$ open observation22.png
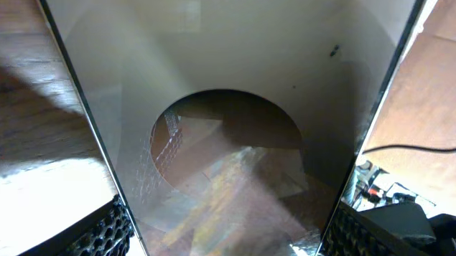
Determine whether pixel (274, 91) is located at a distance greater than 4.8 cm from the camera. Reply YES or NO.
YES
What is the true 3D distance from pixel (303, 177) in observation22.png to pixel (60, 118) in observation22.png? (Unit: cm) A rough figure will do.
9 cm
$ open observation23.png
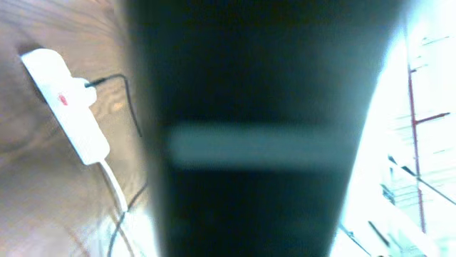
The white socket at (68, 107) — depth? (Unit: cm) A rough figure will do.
38 cm
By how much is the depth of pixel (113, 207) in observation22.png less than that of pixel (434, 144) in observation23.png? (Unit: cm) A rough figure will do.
284 cm
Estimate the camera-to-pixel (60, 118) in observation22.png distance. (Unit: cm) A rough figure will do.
8 cm
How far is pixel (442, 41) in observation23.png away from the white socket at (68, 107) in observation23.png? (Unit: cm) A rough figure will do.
379 cm
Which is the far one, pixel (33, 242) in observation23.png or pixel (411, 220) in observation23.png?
Pixel (411, 220) in observation23.png
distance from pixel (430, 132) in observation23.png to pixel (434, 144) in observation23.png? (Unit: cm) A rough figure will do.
17 cm
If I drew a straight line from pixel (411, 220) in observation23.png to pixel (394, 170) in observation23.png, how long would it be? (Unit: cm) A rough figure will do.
74 cm
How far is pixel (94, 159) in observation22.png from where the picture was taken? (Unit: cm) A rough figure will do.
10 cm
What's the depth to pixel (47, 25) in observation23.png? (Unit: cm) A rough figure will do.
44 cm
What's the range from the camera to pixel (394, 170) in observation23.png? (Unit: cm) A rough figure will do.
317 cm
